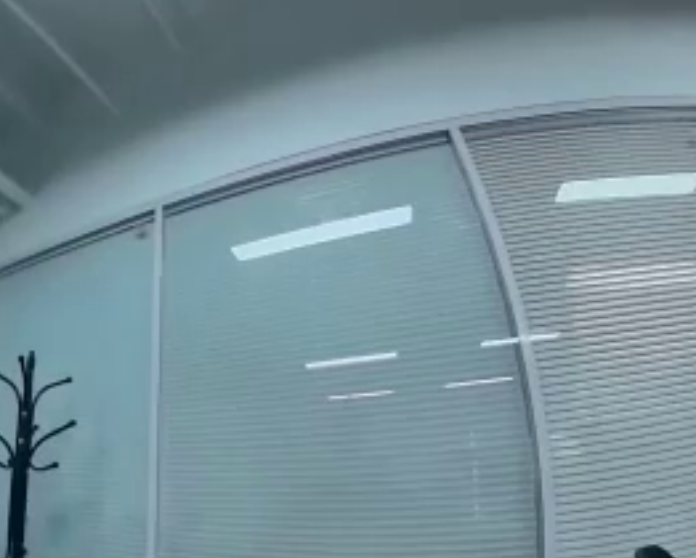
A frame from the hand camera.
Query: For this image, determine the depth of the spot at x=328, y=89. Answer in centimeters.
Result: 156.6 cm
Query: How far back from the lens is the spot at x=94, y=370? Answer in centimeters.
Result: 117.7 cm
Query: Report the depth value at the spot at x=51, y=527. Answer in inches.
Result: 36.6 in
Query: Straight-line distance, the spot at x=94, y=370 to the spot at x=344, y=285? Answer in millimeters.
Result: 904 mm
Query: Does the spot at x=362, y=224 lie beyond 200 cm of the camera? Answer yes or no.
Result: no
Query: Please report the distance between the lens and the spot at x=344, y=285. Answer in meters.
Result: 1.231 m
